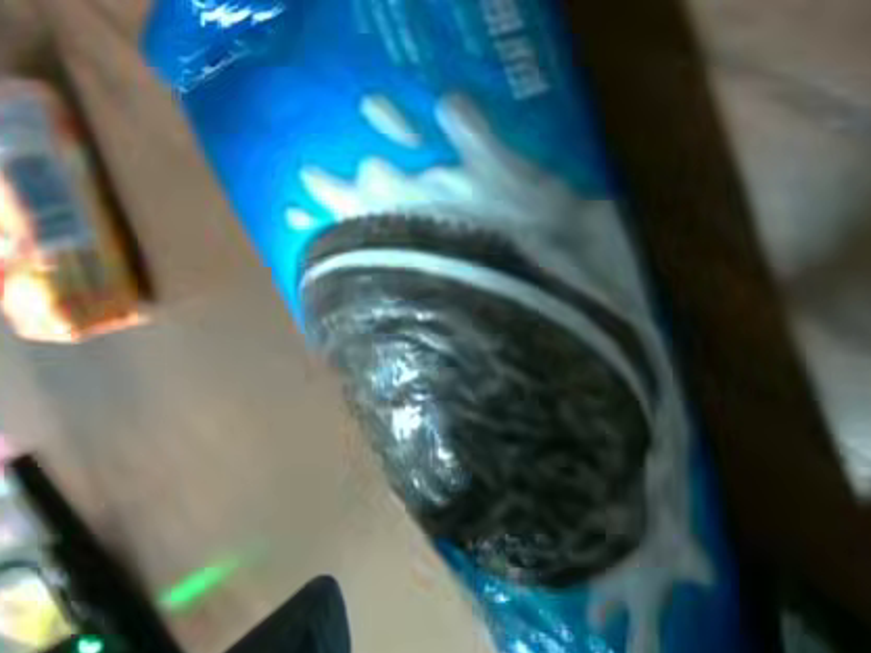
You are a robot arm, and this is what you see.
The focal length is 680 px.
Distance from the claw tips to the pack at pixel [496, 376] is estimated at 4.2 cm.
